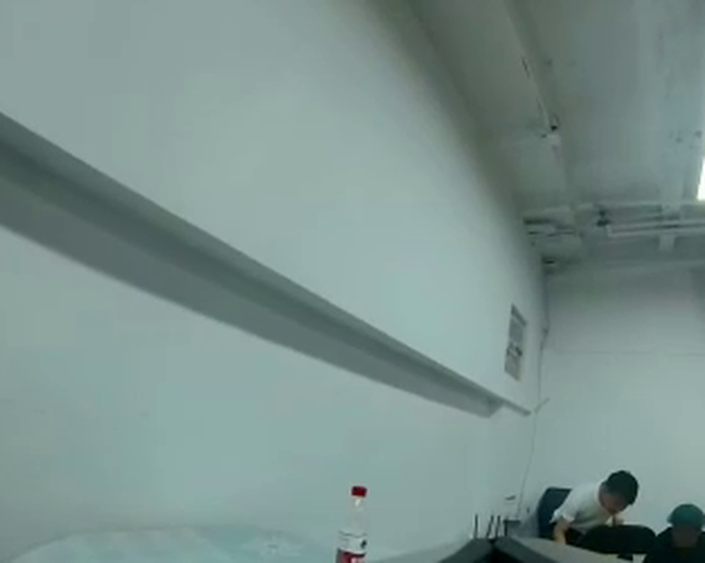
Question: please estimate depth for the spot at (x=190, y=487)
(Unit: m)
Answer: 0.89 metres

Question: Depth reading at the spot at (x=404, y=239), in m?
Answer: 1.53 metres

Question: What is the distance between the camera and the spot at (x=631, y=383), in m?
Answer: 2.14 metres

Question: farther from camera: the spot at (x=453, y=388) or the spot at (x=559, y=368)?
Answer: the spot at (x=559, y=368)

Question: What's the camera's distance to the spot at (x=510, y=190), in m?
Answer: 2.55 metres

Question: Any idea how far the spot at (x=631, y=383) is from the spot at (x=190, y=487), in m?
Answer: 3.12 metres

